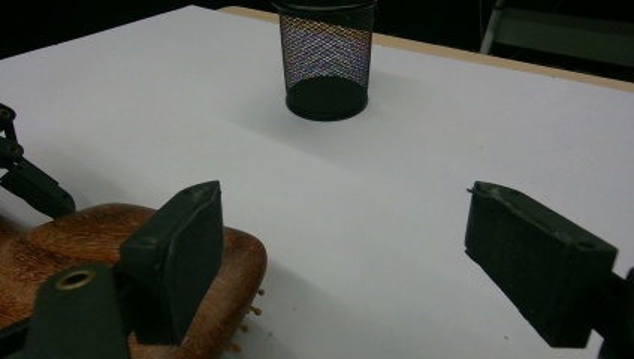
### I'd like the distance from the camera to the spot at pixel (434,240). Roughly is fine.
20 centimeters

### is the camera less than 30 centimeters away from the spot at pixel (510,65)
no

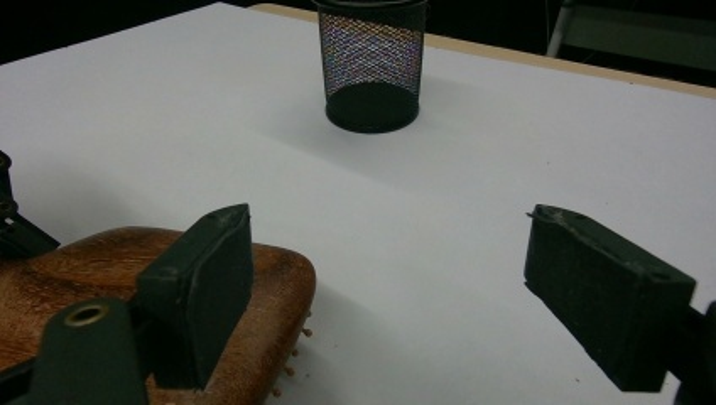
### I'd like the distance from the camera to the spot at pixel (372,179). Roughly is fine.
26 centimeters

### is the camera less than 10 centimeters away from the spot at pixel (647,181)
no

